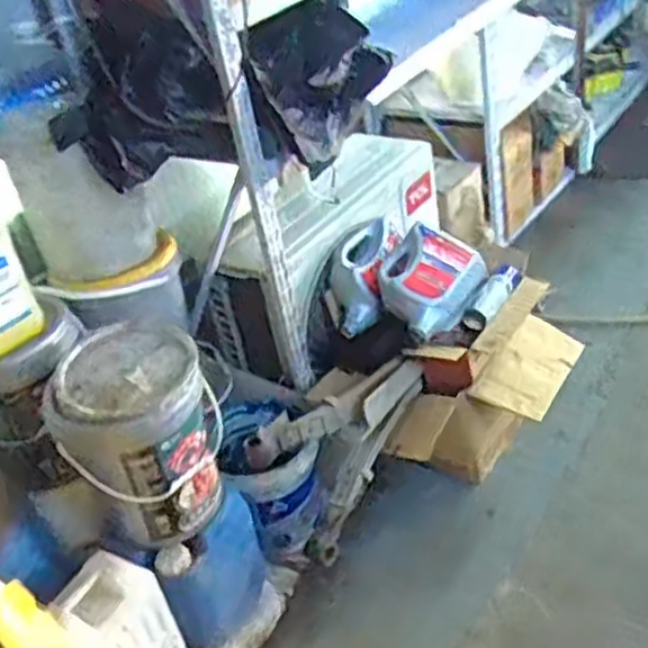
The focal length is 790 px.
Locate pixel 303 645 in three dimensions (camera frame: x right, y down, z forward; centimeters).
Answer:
(-4.9, 76.2, 187.4)

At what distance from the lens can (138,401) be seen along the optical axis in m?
1.46

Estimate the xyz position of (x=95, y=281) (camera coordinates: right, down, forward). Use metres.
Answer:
(-0.536, -0.099, 1.847)

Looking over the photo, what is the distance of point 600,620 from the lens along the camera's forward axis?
177.1 cm

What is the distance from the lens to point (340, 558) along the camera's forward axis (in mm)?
1954

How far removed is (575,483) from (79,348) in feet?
4.31

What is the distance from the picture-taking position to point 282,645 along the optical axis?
1851mm

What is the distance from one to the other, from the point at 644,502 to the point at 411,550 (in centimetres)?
57.6

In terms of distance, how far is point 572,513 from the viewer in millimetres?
2033

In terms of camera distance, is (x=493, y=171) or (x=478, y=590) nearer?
(x=478, y=590)

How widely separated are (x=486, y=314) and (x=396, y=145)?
81.3 centimetres

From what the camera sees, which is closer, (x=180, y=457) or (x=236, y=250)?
(x=180, y=457)

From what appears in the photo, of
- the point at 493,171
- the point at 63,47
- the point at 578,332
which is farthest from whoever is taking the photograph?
the point at 493,171

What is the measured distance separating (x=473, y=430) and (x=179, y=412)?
87.4 cm

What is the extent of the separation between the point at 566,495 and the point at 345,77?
3.971 feet

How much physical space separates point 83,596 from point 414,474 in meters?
0.93

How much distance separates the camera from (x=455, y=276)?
200.1cm

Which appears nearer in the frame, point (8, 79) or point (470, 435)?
point (8, 79)

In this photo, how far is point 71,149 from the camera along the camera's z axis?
1583 millimetres

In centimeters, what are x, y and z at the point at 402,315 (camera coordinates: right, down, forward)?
(19.3, -2.1, 196.5)

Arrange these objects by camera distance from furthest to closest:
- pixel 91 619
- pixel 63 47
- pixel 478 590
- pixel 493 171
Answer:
pixel 493 171
pixel 478 590
pixel 63 47
pixel 91 619

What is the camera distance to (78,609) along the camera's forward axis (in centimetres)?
148.4

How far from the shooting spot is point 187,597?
1.74 m
